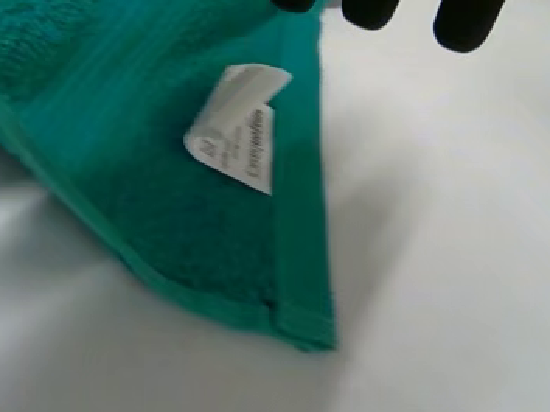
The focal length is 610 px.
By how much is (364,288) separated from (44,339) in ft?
0.302

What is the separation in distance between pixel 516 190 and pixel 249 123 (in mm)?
116

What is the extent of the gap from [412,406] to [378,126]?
0.379ft

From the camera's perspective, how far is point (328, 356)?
0.164m

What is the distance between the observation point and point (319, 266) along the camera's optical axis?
0.583ft

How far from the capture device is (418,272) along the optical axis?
7.80 inches

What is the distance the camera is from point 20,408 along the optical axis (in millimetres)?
126

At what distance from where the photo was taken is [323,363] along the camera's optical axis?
0.530 ft

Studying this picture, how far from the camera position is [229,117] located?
177 mm

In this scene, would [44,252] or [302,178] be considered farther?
[302,178]

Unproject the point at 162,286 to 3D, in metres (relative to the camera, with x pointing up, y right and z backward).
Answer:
(-0.020, -0.028, -0.153)

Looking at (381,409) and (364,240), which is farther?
(364,240)

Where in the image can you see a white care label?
(240, 126)

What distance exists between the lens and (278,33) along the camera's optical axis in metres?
0.250

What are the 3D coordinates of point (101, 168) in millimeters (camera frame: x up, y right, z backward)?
(10, -49, -169)

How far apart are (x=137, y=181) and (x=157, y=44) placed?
61 mm

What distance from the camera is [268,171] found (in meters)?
0.194

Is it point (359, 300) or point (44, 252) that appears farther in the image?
point (359, 300)
